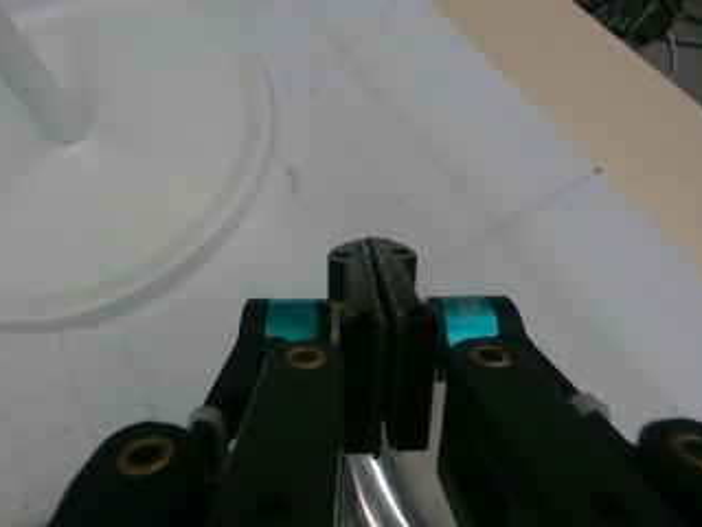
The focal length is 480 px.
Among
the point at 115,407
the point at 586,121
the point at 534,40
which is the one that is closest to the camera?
the point at 115,407

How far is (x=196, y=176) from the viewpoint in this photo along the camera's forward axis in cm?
22.1

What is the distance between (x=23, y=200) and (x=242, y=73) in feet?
0.413

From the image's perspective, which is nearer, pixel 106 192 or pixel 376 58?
pixel 106 192

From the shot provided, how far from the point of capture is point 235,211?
216 millimetres

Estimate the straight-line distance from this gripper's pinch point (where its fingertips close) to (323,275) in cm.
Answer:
9.8

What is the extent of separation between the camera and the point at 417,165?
0.772 feet

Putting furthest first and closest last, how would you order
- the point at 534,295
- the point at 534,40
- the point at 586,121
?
the point at 534,40 > the point at 586,121 > the point at 534,295

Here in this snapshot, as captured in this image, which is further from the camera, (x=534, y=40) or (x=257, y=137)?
(x=534, y=40)

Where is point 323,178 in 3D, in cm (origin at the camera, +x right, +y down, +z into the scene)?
(-1.4, -4.1, 23.2)

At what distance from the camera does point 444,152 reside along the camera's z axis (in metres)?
0.239

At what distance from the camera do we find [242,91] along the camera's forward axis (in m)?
0.243

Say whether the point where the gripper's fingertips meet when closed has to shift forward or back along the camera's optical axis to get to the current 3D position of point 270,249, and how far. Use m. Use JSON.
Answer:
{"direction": "forward", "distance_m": 0.103}

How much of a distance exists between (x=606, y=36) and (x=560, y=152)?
0.099m

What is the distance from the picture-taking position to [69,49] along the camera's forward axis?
25.8cm

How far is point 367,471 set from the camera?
0.170 metres

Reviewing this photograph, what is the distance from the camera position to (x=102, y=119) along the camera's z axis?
9.30 inches

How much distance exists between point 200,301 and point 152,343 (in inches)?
1.04

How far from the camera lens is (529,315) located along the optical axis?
202mm

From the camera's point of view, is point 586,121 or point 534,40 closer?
point 586,121

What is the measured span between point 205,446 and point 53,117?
0.719 feet

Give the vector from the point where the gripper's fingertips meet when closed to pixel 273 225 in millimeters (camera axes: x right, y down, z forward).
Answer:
(-37, -24, 109)

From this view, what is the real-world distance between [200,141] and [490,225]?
143 mm

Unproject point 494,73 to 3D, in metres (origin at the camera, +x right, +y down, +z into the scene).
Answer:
(0.076, -0.102, 0.260)

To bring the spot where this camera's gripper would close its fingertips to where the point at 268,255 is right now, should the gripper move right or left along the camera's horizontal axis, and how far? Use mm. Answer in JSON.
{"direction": "left", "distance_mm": 38}

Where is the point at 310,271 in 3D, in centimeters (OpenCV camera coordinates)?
(-1.8, 0.3, 21.1)

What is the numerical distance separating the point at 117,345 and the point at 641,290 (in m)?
0.222
